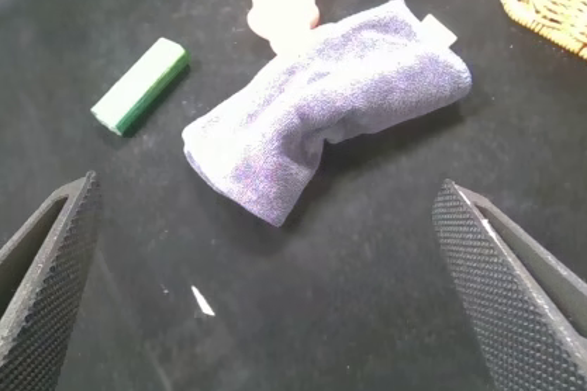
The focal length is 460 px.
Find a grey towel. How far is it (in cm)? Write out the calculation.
Pixel: (375, 75)
Edge pixels: (214, 187), (427, 35)
Size in the image = √((427 − 214)² + (187 − 35)²) = 262 px
True size ≈ 16.3 cm
Depth = focal length × true size / size in the image = 460 × 16.3 / 262 = 28.6 cm
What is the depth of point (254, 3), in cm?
34.8
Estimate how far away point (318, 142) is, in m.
0.272
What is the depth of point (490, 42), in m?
0.298
